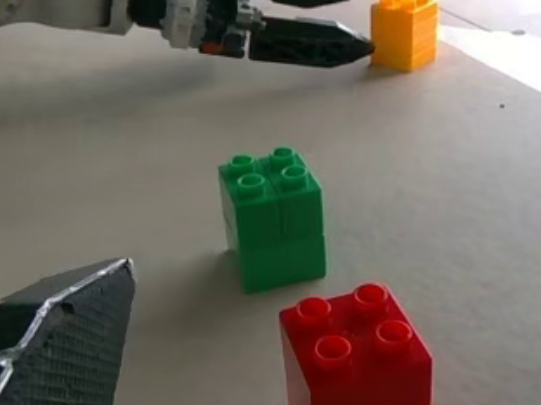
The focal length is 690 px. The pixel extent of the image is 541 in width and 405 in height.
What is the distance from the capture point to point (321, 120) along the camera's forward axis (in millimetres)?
369

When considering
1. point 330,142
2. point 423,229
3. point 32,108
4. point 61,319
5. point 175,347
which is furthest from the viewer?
point 32,108

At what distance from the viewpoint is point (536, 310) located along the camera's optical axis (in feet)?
0.747

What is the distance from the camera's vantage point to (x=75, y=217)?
30.8cm

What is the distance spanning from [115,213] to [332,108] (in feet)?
0.451

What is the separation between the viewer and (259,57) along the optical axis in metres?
0.405

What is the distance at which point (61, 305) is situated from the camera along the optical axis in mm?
80

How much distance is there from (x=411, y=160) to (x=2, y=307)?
0.866 feet

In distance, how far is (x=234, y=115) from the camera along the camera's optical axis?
1.258 ft

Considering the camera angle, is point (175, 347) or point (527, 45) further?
point (527, 45)

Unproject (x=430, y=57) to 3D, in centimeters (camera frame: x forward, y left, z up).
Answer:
(42.6, -10.0, 9.0)

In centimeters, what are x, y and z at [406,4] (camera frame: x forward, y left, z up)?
(40.2, -8.0, 11.6)

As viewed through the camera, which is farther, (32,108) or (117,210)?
(32,108)

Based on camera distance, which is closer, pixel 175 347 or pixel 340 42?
pixel 175 347

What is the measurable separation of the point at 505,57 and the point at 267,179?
0.244 metres

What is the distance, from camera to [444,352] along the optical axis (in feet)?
0.711

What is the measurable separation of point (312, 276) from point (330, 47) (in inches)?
7.62

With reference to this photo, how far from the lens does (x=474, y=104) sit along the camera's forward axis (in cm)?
37.0

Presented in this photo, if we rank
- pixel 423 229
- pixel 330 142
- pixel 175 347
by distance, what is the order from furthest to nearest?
pixel 330 142, pixel 423 229, pixel 175 347

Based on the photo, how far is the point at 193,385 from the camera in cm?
21.8

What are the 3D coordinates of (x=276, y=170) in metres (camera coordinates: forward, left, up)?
(0.249, -0.002, 0.012)

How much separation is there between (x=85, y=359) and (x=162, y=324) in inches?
6.44

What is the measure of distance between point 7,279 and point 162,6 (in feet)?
0.604
